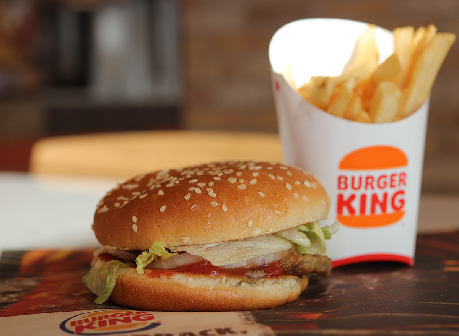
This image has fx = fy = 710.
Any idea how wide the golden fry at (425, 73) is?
12 mm
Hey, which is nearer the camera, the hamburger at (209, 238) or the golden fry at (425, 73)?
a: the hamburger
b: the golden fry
a
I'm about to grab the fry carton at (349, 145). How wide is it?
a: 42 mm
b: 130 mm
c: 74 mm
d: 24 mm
c
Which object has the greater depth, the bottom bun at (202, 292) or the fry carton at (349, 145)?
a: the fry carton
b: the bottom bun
a
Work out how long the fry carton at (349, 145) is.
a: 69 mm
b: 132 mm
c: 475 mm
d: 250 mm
b
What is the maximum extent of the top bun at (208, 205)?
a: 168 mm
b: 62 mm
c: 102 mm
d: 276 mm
c
